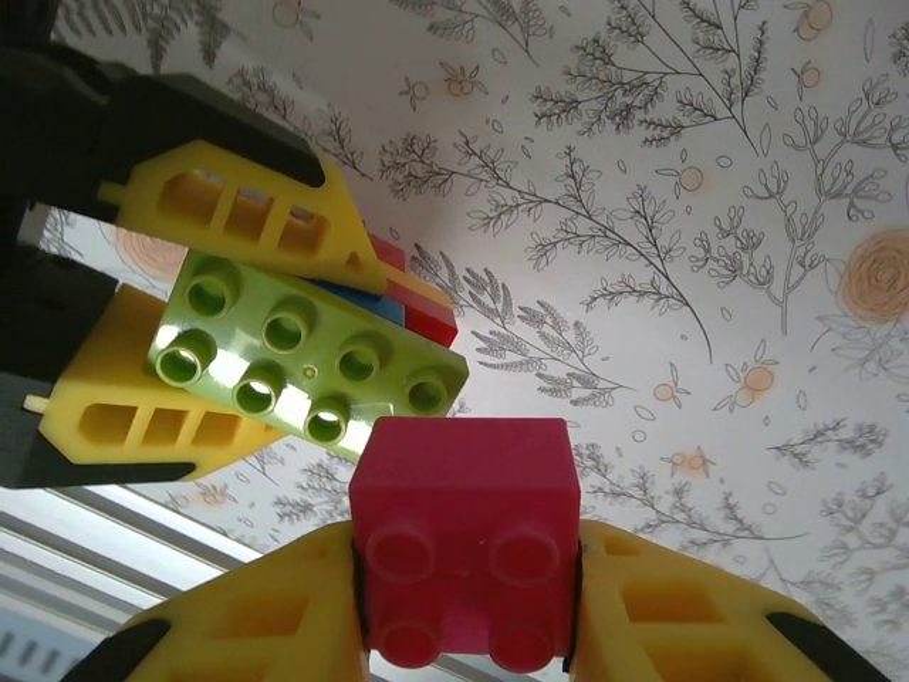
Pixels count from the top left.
<question>With respect to the red square plastic brick seen at column 465, row 505, what is the relative position of the light green lego brick seen at column 260, row 341 along the camera's left/right, up/down and forward/back axes? I need it in millimetres. Count left and down and forward as positive.</question>
<answer>[+42, -22, +41]</answer>
<question>Robot gripper fingers open to 20 millimetres: is the red square plastic brick seen at column 465, row 505 too wide to fit between them?</question>
<answer>Yep.</answer>
